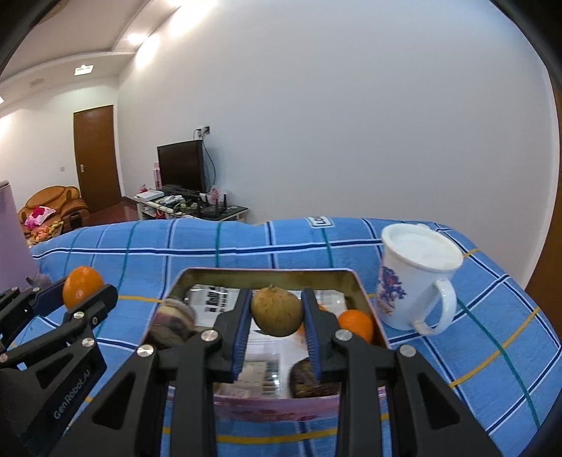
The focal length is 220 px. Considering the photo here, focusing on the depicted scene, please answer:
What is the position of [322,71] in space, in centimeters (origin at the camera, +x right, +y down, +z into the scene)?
(27.3, -96.0, 92.2)

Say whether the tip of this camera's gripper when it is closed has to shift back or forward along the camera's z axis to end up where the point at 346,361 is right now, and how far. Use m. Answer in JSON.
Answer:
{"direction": "back", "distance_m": 0.064}

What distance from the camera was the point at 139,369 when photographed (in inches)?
2.01

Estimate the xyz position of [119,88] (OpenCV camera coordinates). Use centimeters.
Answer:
(-299.6, -295.2, 252.6)

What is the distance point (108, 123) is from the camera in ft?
9.192

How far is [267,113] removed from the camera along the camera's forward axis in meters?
1.234

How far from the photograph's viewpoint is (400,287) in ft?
0.595

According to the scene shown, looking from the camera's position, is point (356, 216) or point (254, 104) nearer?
point (356, 216)

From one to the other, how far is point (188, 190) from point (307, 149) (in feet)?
3.710

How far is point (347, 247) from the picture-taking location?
29.0cm

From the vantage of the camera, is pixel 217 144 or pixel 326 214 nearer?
pixel 326 214

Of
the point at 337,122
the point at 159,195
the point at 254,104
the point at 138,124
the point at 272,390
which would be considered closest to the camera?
the point at 272,390

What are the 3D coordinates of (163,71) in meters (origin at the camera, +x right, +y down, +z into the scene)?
(-1.286, -1.968, 1.664)

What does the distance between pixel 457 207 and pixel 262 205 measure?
126.1 centimetres

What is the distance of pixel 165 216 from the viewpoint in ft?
5.769

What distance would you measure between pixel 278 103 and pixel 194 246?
1243mm

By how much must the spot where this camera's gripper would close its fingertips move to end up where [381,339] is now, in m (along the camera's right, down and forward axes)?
(0.086, 0.043, 0.017)

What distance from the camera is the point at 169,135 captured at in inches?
76.35

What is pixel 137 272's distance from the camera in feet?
0.886

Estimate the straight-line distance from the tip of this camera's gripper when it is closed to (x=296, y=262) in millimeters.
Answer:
155

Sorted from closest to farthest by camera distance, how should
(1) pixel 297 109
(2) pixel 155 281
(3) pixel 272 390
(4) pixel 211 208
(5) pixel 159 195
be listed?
(3) pixel 272 390 < (2) pixel 155 281 < (1) pixel 297 109 < (4) pixel 211 208 < (5) pixel 159 195

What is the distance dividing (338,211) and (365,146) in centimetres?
41.2

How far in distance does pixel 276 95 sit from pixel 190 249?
1.273 metres

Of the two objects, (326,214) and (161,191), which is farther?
(161,191)

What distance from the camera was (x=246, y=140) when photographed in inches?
55.51

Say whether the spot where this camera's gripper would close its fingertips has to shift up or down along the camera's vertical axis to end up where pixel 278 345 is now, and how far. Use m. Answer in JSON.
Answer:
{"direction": "down", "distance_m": 0.066}

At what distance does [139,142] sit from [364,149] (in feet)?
9.852
